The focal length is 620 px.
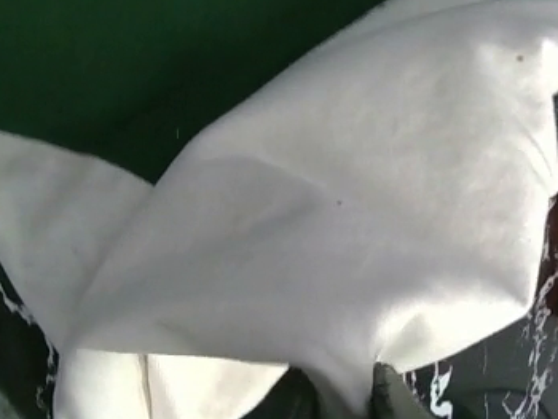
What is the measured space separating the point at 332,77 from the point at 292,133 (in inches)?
0.88

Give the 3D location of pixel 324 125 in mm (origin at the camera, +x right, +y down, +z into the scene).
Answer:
(14, -24, 184)

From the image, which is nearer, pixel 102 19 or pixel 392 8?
pixel 102 19

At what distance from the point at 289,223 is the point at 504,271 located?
62 mm

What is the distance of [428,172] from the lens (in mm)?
178

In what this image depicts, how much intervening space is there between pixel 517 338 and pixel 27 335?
1.248 feet

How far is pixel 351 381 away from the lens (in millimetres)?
125

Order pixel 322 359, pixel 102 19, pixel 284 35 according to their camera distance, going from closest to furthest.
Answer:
pixel 322 359 → pixel 102 19 → pixel 284 35

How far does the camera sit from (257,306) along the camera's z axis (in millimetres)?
144

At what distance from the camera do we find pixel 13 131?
0.621 feet

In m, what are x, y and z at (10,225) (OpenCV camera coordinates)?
(-0.078, 0.005, 0.193)

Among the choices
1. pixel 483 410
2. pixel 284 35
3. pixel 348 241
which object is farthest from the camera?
pixel 483 410

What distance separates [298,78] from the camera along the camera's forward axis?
0.195 metres

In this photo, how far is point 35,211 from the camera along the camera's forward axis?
0.638 ft

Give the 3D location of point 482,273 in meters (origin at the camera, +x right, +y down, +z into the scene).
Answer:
(0.056, 0.017, 0.165)

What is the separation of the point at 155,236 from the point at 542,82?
131 millimetres

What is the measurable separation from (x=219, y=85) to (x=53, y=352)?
0.357 ft

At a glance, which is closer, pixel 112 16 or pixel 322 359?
pixel 322 359

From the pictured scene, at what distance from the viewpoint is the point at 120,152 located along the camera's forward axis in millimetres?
209

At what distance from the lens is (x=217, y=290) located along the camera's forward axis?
5.97 inches

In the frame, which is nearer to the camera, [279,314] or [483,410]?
[279,314]

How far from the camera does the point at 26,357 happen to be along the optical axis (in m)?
0.215

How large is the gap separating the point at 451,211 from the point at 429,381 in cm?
25.8
